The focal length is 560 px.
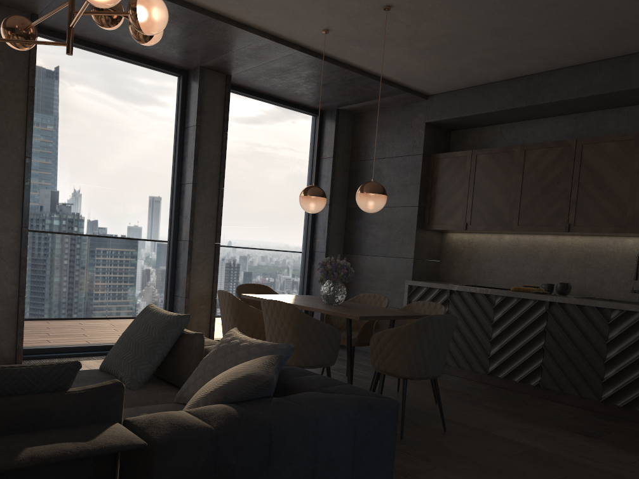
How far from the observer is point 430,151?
6.60m

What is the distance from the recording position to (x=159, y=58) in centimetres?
581

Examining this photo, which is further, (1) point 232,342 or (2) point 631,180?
(2) point 631,180

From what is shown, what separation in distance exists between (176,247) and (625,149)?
175 inches

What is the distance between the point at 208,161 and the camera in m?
6.06

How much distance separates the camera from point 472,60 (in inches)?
210

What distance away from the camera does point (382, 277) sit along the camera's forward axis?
6813 millimetres

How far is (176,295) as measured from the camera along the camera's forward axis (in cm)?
605

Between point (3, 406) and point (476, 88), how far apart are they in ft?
18.2

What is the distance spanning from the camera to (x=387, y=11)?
14.6ft

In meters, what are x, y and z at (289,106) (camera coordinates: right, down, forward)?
(-0.36, -1.62, 7.03)

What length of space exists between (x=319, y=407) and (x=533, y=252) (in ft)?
14.6

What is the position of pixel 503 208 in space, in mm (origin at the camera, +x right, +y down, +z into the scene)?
(1890, -315, 5818)

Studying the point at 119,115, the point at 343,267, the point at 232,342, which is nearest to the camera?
the point at 232,342

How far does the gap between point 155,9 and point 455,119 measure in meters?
4.20

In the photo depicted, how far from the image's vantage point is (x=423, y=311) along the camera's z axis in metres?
4.79

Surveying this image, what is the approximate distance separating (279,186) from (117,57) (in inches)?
90.0

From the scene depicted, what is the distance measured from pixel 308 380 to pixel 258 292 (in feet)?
9.96

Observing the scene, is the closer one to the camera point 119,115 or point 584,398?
point 584,398

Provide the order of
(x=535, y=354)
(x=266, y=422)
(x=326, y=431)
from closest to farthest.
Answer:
1. (x=266, y=422)
2. (x=326, y=431)
3. (x=535, y=354)

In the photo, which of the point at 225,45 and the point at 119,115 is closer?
the point at 225,45

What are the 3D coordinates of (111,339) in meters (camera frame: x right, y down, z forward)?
(-2.13, 1.03, 5.67)

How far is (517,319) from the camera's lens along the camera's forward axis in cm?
531
